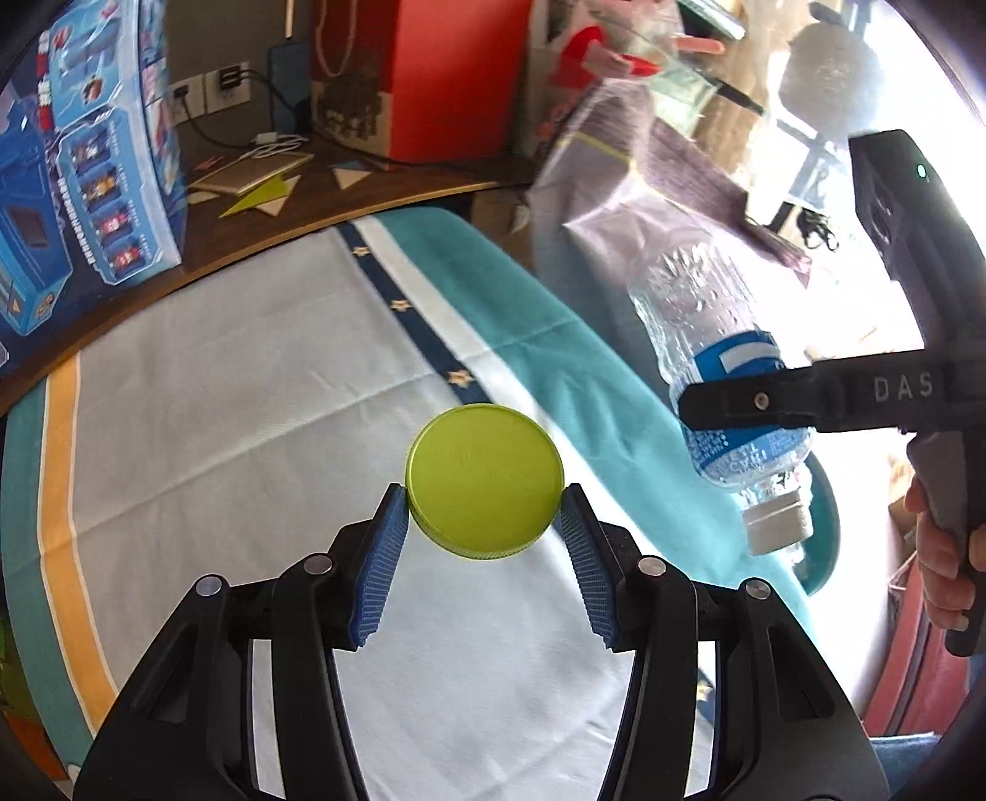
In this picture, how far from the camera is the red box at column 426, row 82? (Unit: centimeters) 33.3 centimeters
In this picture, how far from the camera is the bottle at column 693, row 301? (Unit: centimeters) 14.8 centimeters
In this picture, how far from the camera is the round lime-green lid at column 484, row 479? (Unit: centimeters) 12.2 centimeters
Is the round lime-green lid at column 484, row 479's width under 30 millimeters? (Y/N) N
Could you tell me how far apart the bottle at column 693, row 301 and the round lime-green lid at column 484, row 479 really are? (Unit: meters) 0.121 meters
